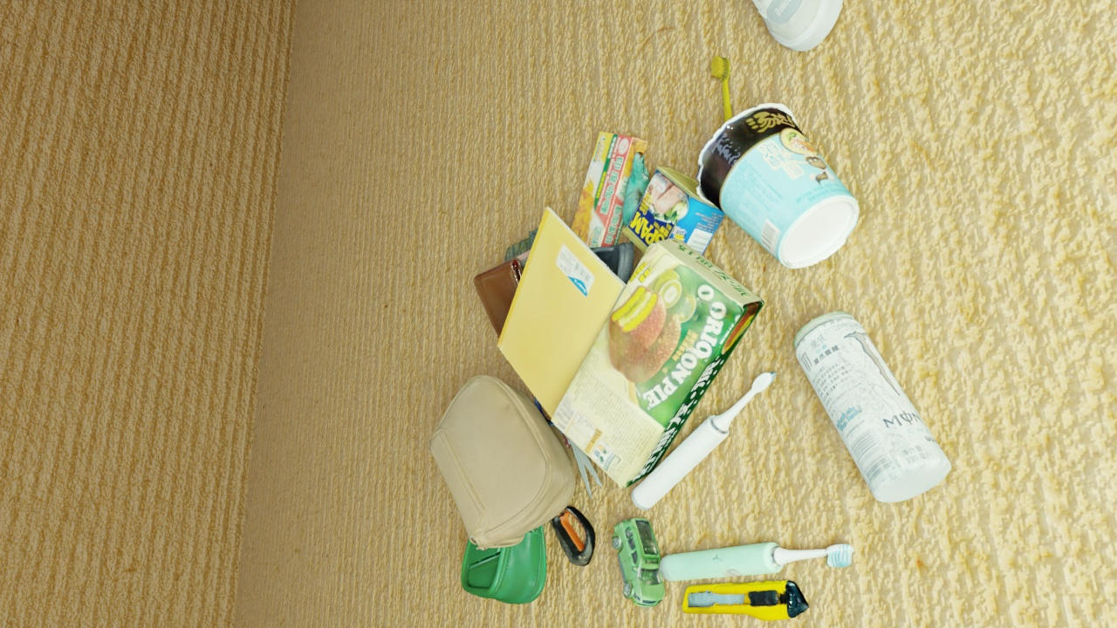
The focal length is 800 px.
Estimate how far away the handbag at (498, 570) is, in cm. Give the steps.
Edges: (461, 566), (546, 566)
Real size: about 10.7 cm
Apparent size = 546 - 461 = 85 px
Depth = focal length * real size / apparent size = 800 * 10.7 / 85 = 100.7 cm
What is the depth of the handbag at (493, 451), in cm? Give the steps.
Edges: (467, 381), (539, 526)
Real size: about 19.6 cm
Apparent size = sqrt((539 - 467)^2 + (526 - 381)^2) = 162 px
Depth = focal length * real size / apparent size = 800 * 19.6 / 162 = 96.8 cm
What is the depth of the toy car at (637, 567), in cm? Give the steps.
Edges: (628, 519), (649, 606)
Real size: about 9.3 cm
Apparent size = sqrt((649 - 628)^2 + (606 - 519)^2) = 89 px
Depth = focal length * real size / apparent size = 800 * 9.3 / 89 = 83.6 cm
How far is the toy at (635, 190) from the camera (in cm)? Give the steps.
Edges: (644, 154), (624, 226)
Real size: about 8.7 cm
Apparent size = sqrt((644 - 624)^2 + (226 - 154)^2) = 75 px
Depth = focal length * real size / apparent size = 800 * 8.7 / 75 = 92.8 cm
